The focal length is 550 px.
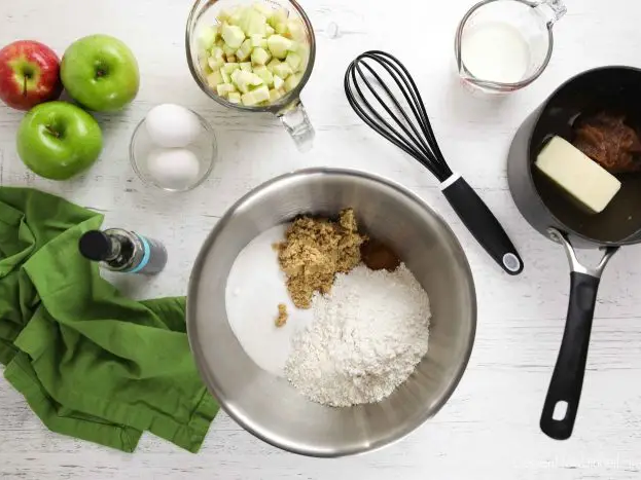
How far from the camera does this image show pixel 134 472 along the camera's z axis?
32.1 inches

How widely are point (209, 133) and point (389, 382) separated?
0.43 m

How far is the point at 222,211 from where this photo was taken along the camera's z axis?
0.81 meters

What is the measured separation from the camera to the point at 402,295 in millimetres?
757

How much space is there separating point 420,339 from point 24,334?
0.54 meters

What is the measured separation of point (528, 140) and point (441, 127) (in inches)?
6.2

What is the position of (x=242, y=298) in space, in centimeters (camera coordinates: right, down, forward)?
(-11, 8, 78)

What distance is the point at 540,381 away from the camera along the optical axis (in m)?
0.80

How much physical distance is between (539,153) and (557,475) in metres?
0.47

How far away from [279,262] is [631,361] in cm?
54

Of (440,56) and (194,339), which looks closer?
(194,339)

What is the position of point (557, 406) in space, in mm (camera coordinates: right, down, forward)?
(320, 226, 740)

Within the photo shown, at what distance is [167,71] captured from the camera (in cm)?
82

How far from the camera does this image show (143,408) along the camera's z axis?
783 millimetres

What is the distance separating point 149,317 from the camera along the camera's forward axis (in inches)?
30.8

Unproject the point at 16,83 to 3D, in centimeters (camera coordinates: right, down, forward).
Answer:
(-41, -21, 75)

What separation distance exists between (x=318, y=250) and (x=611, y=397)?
488 millimetres

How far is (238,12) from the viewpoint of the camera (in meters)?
0.73

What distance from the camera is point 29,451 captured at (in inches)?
32.2
